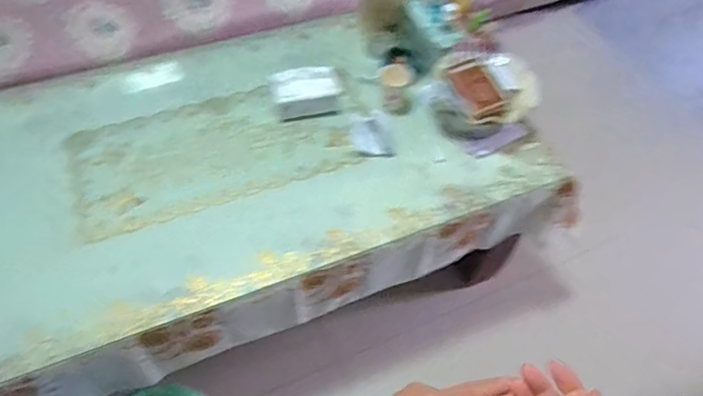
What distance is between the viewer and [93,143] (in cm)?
109.3

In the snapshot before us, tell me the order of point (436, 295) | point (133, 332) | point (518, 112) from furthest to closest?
point (436, 295), point (518, 112), point (133, 332)

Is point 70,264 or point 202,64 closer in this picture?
point 70,264

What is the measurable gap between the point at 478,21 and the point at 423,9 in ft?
0.44

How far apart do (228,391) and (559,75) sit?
1863 millimetres

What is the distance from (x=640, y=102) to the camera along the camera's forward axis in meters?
2.22

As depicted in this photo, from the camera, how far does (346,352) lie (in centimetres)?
133.8

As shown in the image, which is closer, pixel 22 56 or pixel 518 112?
pixel 518 112

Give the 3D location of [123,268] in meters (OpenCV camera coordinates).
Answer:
(-0.414, 0.128, 0.940)

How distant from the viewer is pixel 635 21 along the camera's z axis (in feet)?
8.06

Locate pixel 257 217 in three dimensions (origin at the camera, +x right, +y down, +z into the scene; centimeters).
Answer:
(-18.4, 3.8, 101.6)

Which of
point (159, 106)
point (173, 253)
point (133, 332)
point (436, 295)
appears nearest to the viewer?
point (133, 332)

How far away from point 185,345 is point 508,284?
0.89m

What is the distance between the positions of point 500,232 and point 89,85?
996mm

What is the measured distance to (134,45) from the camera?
4.811ft

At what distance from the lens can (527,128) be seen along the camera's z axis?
46.29 inches

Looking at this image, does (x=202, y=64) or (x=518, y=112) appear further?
(x=202, y=64)

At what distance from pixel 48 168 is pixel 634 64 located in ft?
8.01

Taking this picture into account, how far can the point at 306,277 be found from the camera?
95.1 cm

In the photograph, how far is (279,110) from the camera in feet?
3.79

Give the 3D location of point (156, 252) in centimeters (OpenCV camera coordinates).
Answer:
(-36.1, 10.0, 96.1)

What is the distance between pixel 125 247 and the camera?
96.1 cm

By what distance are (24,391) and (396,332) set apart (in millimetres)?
856
